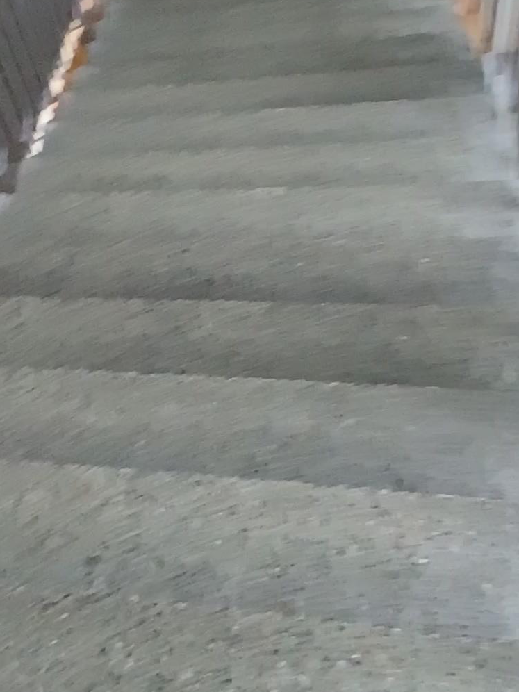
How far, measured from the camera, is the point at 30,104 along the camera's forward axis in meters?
3.76

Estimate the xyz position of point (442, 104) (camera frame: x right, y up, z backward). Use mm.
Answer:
(633, 841, -3878)

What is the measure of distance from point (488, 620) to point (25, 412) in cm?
108

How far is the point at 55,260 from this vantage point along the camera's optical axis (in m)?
3.08

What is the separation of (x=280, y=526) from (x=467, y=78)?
2478mm

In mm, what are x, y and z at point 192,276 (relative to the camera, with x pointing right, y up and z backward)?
(-182, 187, -2969)

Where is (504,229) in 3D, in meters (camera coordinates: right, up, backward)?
(0.67, 0.32, -3.08)

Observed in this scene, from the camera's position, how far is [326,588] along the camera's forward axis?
197 cm

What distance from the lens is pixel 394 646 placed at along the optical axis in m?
1.84

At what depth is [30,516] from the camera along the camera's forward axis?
7.10ft

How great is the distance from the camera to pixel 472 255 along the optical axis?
297cm

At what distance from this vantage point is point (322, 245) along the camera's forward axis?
10.0 ft

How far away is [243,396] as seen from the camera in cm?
247

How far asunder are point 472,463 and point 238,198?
134 centimetres

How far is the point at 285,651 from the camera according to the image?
1832mm

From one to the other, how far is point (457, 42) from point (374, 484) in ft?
8.97
